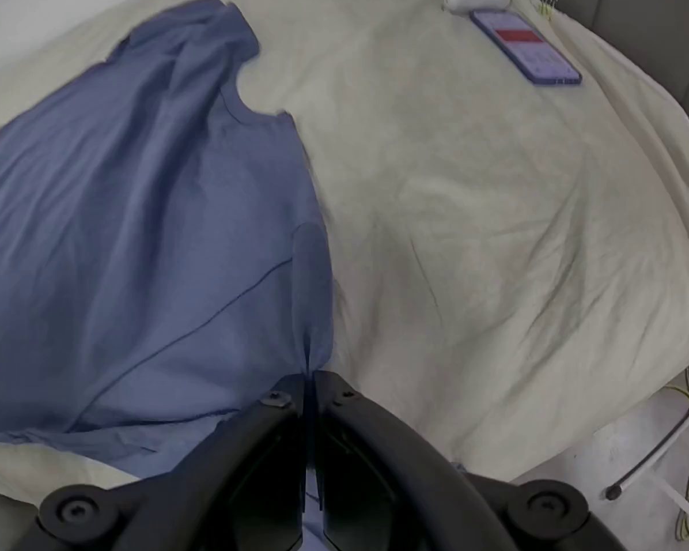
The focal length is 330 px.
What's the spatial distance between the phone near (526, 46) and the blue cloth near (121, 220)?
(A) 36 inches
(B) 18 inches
B
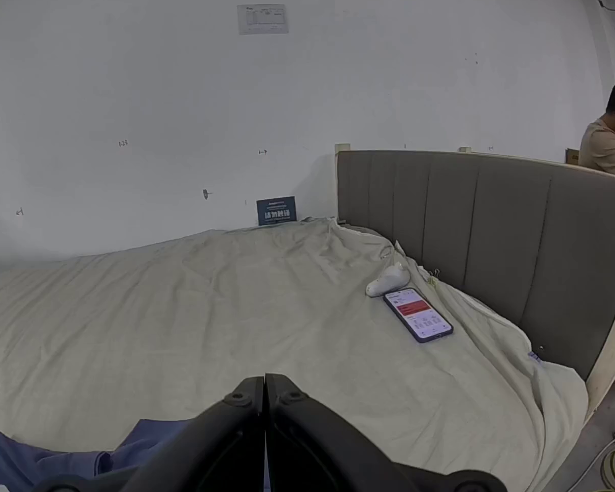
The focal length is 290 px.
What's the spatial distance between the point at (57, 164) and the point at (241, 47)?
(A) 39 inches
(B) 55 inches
A
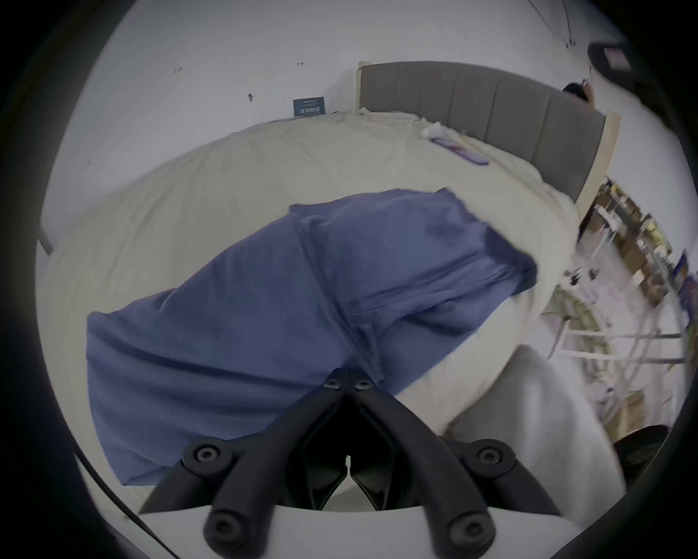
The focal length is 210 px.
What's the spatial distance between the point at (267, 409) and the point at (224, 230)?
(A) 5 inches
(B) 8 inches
B
